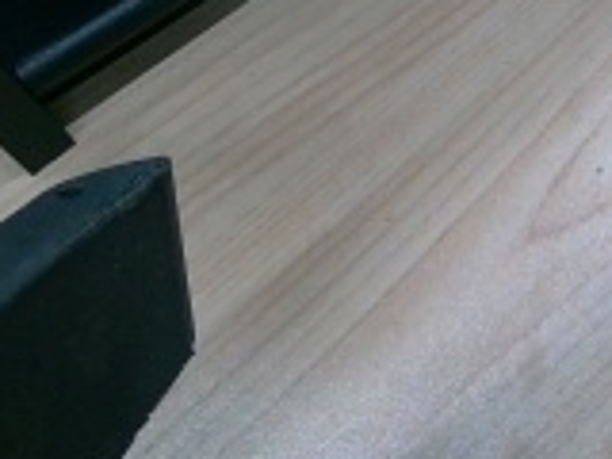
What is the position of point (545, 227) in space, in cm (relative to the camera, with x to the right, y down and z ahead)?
(4.0, 0.0, 13.5)

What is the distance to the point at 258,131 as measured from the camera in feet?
0.56

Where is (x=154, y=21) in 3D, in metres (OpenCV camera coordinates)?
(-0.032, -0.046, 0.192)

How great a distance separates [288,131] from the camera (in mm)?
166

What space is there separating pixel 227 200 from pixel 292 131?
0.02 meters

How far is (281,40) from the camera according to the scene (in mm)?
183

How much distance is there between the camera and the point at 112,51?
0.629 feet

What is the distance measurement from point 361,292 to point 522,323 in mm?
28

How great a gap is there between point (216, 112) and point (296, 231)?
38 mm

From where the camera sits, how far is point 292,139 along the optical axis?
165 mm

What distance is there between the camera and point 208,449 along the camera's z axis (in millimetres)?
135

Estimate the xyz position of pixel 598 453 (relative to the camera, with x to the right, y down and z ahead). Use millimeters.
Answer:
(40, 31, 113)

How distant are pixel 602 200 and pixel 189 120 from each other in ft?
0.28

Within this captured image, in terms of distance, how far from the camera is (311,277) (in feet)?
0.48

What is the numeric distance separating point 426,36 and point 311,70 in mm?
25

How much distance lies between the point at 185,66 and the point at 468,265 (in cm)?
8.4

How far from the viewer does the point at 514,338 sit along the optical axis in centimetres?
12.6

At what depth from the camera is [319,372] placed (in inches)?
5.33
